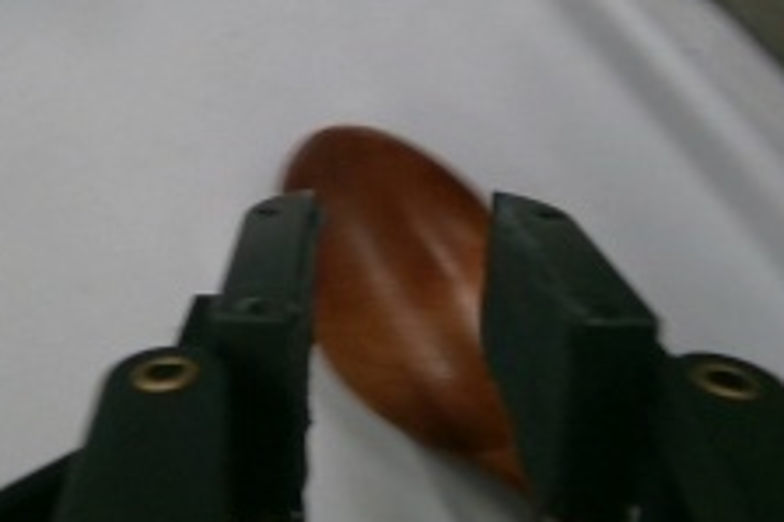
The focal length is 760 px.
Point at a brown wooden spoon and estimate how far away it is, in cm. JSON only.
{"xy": [407, 275], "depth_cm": 11.3}
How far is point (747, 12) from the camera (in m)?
0.161
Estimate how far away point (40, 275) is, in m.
0.160
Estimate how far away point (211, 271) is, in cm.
15.5
